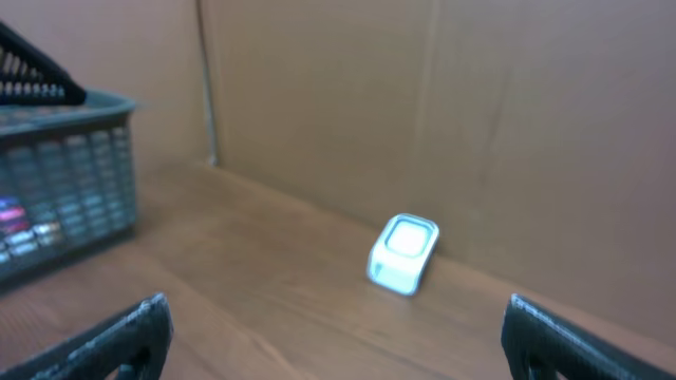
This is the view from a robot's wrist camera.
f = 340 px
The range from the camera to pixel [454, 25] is 57 centimetres.
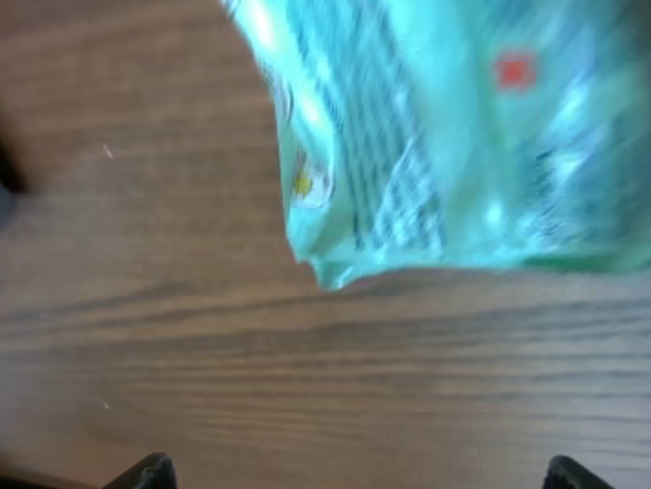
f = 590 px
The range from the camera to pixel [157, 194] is 16 centimetres.
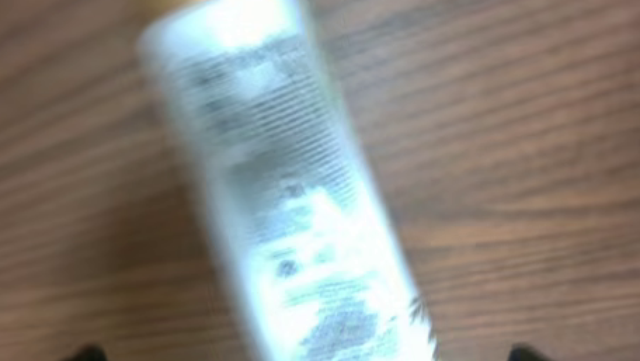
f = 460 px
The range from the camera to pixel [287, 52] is 13 centimetres.
